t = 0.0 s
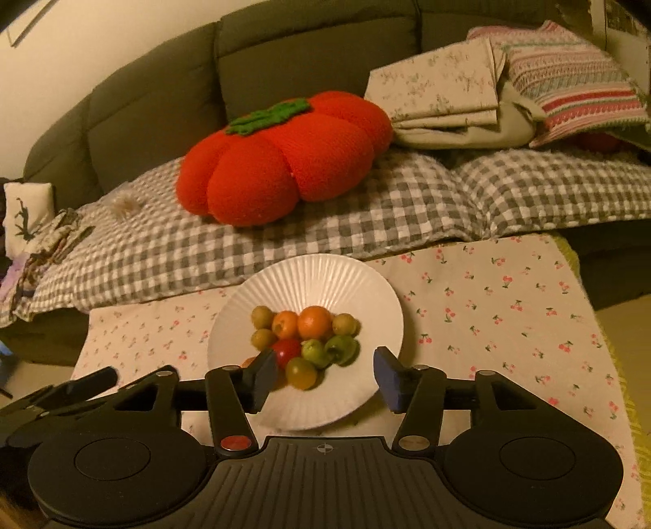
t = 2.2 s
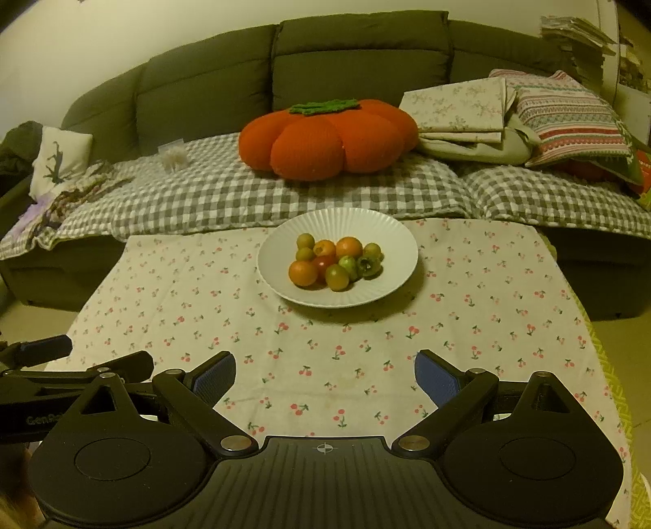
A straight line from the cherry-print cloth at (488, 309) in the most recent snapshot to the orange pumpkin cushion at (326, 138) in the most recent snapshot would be 36.7 cm long.
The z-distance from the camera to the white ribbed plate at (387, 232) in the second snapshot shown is 43.6 cm.
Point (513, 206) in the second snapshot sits 46.7 cm from the camera.
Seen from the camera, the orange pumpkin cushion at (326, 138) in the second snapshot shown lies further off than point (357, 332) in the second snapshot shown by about 12.6 cm.
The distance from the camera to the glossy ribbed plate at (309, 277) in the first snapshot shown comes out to 37.3 cm.
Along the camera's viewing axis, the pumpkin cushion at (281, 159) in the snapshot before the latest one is 36.7 cm out.
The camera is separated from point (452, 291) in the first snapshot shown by 34.2 cm.
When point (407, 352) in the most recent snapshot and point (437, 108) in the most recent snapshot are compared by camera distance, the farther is point (437, 108) in the most recent snapshot.
